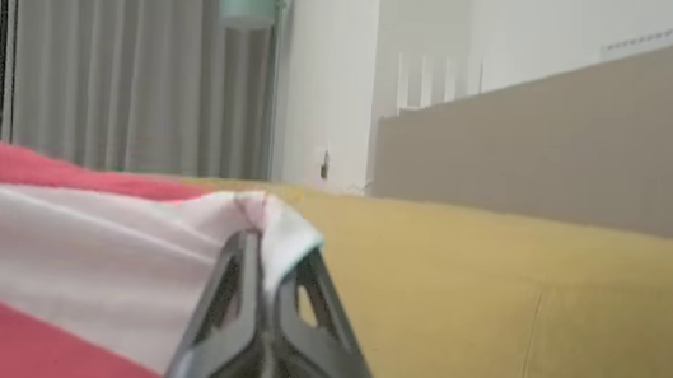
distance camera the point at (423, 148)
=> Estimated at 144.9 centimeters.
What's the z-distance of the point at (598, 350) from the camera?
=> It's roughly 45.0 centimeters from the lens.
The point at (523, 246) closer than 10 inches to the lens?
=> Nope.
